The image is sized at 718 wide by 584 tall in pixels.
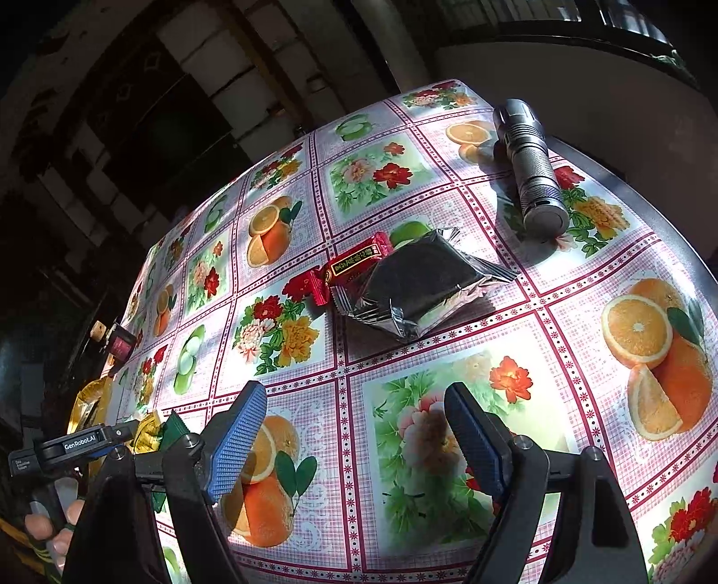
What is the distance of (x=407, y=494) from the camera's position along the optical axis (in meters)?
0.107

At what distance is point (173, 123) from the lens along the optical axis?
150.3cm

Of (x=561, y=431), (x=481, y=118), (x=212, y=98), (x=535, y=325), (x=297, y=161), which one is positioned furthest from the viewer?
(x=212, y=98)

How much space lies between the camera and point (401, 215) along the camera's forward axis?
8.39 inches

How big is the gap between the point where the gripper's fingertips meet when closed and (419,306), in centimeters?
5.2

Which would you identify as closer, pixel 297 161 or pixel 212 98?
pixel 297 161

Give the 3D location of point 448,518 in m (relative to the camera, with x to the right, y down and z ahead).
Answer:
(0.041, 0.091, 0.091)

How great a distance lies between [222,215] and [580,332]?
43.3 centimetres

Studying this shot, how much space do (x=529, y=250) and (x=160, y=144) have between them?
8.732 feet

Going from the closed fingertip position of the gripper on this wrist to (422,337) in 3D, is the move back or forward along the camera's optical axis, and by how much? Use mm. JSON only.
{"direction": "forward", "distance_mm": 25}

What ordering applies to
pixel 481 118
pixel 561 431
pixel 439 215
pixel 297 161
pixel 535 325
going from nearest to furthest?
pixel 561 431 → pixel 535 325 → pixel 439 215 → pixel 481 118 → pixel 297 161

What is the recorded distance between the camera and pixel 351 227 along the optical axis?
0.233 meters

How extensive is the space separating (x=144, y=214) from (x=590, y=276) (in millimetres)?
3110

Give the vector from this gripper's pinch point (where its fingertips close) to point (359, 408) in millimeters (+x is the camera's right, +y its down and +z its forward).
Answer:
(2, 18, 18)

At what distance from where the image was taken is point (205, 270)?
1.082 ft

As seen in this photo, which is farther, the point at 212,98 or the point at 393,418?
the point at 212,98

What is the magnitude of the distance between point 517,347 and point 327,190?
226mm

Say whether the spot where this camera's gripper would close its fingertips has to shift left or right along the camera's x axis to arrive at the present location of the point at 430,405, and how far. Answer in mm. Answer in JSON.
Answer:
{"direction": "right", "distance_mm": 37}

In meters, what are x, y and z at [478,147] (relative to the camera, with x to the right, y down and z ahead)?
(0.122, -0.160, 0.217)

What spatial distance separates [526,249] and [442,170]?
11.0 cm

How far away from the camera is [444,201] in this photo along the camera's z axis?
199mm

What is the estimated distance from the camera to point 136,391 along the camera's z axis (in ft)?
0.964

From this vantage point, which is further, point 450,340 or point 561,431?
point 450,340

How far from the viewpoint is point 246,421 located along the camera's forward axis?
0.094 m

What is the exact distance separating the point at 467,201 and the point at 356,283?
4.25 inches

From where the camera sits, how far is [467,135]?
228 millimetres

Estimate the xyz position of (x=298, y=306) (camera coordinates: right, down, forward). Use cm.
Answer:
(-4.6, -0.3, 22.3)
